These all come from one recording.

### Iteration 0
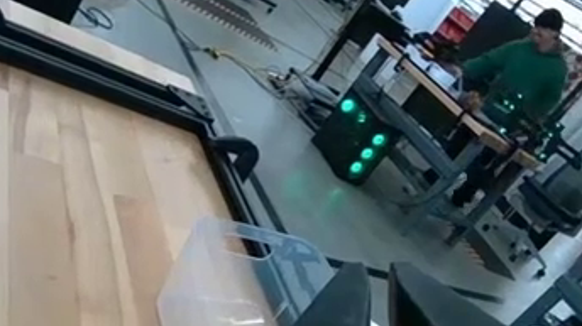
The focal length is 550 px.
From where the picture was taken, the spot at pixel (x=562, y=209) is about 4.03 metres away.
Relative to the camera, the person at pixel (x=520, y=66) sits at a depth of 3.30 metres.

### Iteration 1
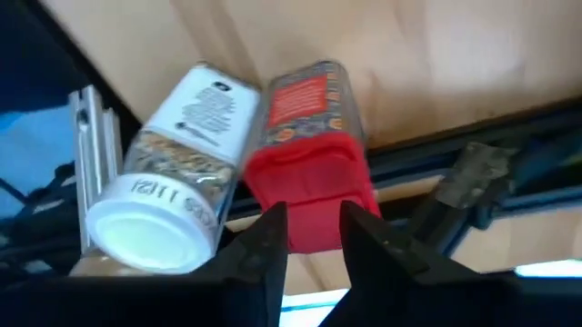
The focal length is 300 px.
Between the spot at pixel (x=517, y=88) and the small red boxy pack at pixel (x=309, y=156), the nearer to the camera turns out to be the small red boxy pack at pixel (x=309, y=156).

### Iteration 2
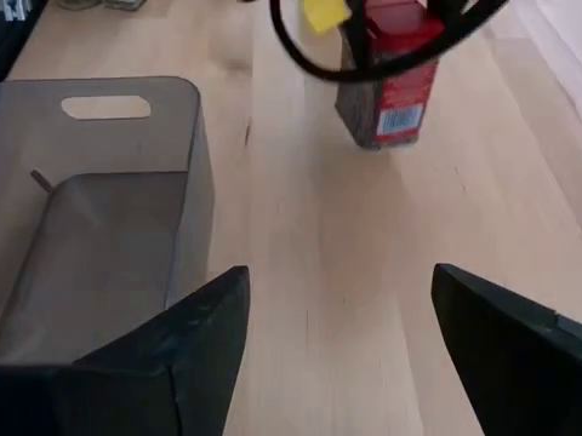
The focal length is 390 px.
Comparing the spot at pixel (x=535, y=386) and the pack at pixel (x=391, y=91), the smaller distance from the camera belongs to the spot at pixel (x=535, y=386).
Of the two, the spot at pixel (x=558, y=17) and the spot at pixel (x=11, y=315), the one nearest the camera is the spot at pixel (x=11, y=315).
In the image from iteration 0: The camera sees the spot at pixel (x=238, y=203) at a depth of 0.65 metres.
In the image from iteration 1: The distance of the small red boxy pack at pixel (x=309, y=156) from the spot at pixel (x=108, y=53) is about 0.14 metres.
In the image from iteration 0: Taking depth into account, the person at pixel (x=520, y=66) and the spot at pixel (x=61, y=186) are 3.27 metres apart.
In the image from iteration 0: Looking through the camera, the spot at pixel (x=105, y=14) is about 3.43 metres away.
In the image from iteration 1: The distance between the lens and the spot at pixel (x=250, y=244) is 0.07 metres.
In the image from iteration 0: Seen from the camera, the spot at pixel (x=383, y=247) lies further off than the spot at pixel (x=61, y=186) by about 2.59 metres.
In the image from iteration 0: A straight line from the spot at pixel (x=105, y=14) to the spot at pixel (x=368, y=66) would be 1.70 metres long.
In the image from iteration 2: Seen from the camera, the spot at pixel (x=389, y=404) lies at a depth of 0.22 metres.
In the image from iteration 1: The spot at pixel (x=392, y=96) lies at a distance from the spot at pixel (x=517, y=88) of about 0.07 metres.
